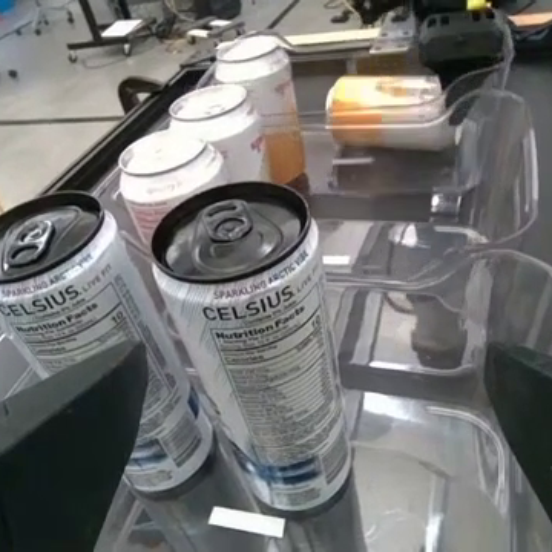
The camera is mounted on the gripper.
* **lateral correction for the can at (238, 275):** left
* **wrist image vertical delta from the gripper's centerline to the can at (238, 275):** up 0.007 m
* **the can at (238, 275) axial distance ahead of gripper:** 0.042 m
